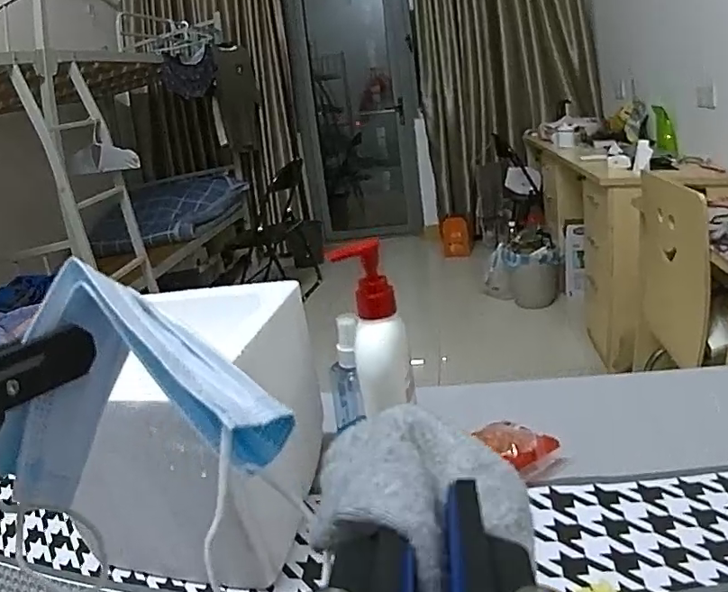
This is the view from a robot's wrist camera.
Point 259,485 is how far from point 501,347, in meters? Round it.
approx. 2.0 m
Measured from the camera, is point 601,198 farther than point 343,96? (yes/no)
no
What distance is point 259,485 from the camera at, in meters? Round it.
approx. 0.3 m
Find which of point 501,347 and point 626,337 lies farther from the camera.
point 501,347
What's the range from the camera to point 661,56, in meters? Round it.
approx. 2.2 m
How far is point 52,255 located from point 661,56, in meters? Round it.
approx. 3.5 m
